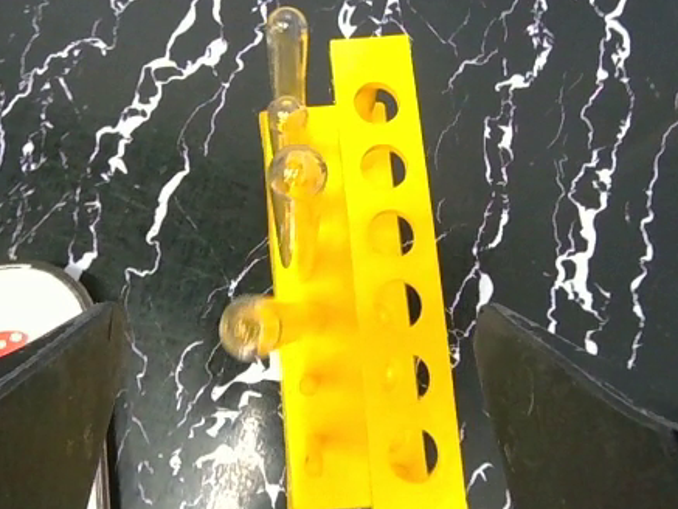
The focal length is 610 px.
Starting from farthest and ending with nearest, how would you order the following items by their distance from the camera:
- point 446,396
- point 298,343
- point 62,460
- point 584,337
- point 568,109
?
point 568,109
point 584,337
point 298,343
point 446,396
point 62,460

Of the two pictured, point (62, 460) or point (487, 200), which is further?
point (487, 200)

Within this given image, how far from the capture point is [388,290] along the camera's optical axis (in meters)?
0.271

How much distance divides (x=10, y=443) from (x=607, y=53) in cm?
41.9

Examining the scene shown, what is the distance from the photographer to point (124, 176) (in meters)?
0.365

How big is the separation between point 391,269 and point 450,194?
0.123 metres

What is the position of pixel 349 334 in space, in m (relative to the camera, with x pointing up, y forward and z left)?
(-0.044, 0.337, -0.006)

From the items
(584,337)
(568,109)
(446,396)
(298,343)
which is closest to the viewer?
(446,396)

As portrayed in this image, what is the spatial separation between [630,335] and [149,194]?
300mm

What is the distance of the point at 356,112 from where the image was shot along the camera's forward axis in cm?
28.6

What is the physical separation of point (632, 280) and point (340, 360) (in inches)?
7.32

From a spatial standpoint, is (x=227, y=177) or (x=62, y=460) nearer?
(x=62, y=460)

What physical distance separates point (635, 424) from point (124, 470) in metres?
0.315

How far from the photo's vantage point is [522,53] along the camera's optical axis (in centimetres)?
40.0

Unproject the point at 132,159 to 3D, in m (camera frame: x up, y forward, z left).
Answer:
(0.059, 0.367, 0.128)

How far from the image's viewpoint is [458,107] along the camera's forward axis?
38.9 cm

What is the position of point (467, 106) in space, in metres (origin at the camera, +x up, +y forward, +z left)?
(0.095, 0.390, -0.082)

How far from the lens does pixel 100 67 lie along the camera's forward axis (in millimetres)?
376

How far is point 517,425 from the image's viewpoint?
0.122 metres

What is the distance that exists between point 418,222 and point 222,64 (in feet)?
0.612

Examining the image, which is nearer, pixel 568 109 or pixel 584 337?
pixel 584 337

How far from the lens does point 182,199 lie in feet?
1.197

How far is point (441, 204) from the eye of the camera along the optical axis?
1.235ft
